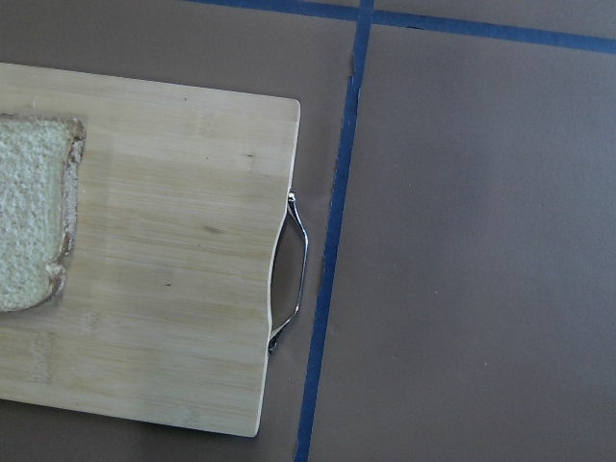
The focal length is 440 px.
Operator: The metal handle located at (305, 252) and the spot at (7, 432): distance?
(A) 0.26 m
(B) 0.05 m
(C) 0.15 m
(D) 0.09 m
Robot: (A)
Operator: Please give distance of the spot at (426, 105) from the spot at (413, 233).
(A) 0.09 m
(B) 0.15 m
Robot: (A)
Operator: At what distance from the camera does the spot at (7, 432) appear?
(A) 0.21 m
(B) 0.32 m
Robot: (B)
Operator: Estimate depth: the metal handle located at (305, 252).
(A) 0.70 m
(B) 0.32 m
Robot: (B)
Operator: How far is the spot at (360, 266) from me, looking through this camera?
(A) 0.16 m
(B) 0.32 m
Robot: (B)
